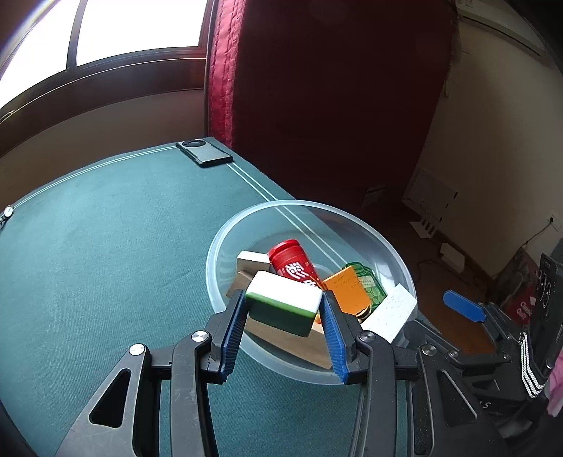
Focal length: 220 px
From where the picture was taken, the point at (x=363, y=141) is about 801 mm away.
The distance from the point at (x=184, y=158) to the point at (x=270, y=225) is 272 mm.
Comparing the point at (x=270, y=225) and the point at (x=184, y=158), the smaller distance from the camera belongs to the point at (x=270, y=225).
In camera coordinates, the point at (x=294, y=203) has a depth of 287 mm.
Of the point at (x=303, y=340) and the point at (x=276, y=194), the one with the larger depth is the point at (x=276, y=194).
